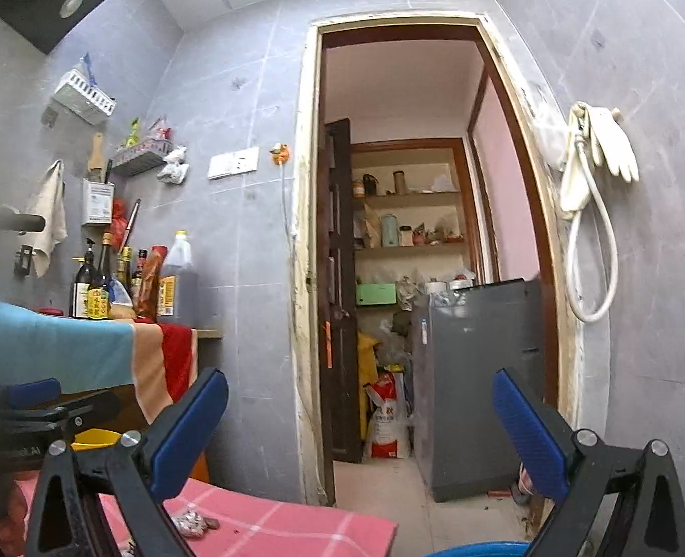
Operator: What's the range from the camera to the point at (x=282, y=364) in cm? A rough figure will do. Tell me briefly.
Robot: Estimated at 75 cm.
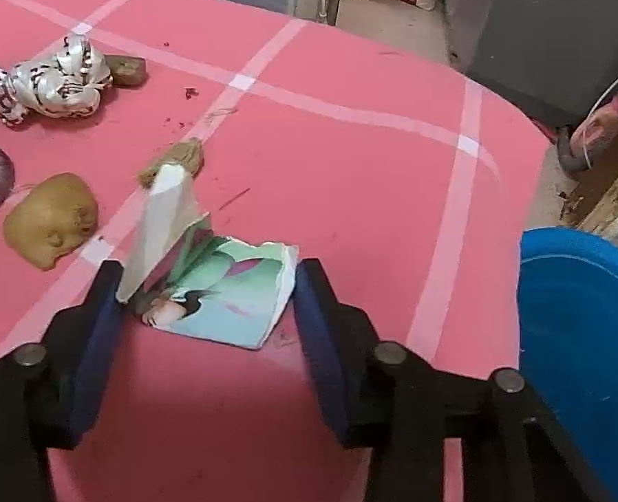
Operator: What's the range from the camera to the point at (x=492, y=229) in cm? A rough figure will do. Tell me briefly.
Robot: Estimated at 15 cm.
